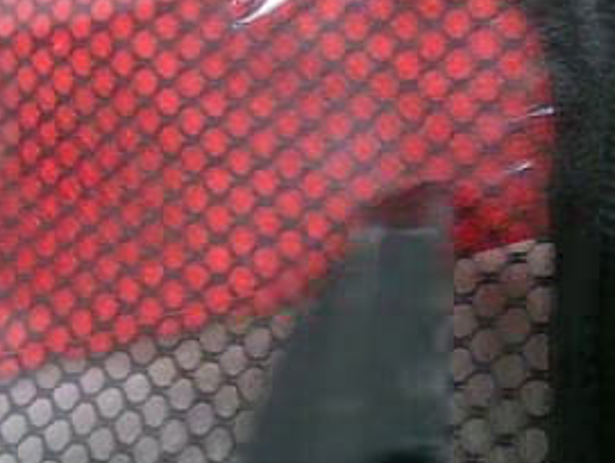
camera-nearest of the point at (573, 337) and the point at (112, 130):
The point at (573, 337)
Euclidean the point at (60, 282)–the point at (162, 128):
1.0 inches
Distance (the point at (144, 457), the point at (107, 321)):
0.8 inches
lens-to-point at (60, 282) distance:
4.9 inches
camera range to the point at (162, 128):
4.9 inches
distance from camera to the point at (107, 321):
4.7 inches
